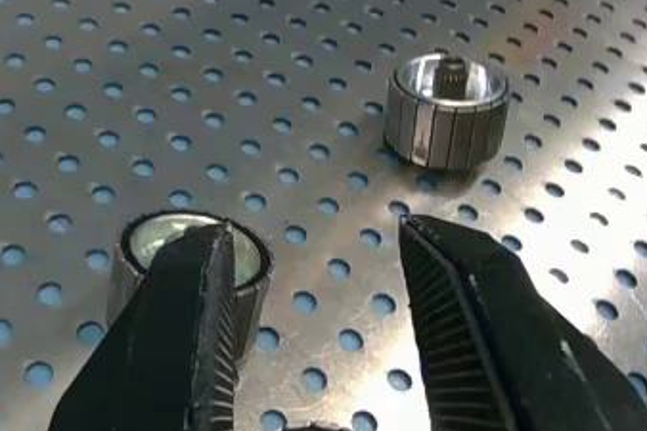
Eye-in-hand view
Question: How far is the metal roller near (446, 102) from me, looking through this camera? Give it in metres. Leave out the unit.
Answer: 0.223

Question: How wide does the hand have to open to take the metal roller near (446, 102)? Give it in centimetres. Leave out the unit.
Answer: 3.6

